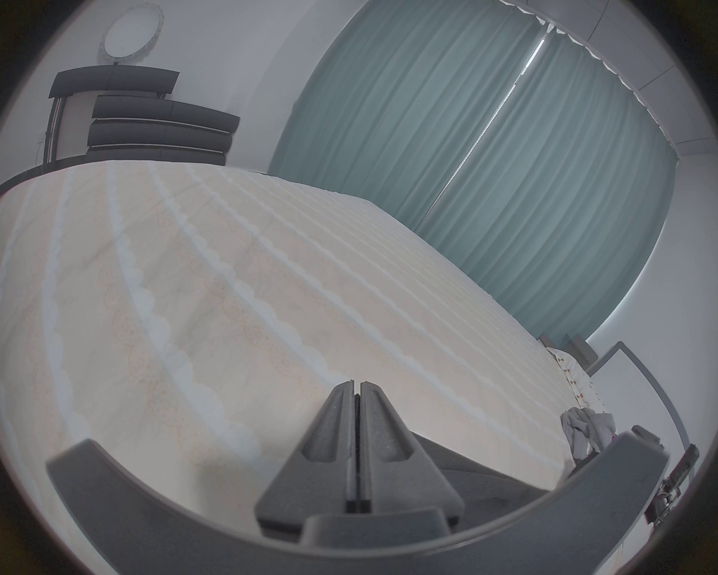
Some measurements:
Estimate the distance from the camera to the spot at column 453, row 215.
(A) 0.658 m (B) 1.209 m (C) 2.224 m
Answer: (B)
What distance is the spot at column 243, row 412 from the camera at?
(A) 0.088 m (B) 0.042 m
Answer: (A)
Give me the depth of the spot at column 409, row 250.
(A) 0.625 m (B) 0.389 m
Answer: (A)
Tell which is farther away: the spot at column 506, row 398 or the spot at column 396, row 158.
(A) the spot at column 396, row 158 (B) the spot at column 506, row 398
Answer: (A)
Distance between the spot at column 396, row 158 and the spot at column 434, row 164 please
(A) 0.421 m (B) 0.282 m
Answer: (B)
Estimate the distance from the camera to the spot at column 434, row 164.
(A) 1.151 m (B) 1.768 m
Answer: (A)
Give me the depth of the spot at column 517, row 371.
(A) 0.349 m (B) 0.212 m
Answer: (A)
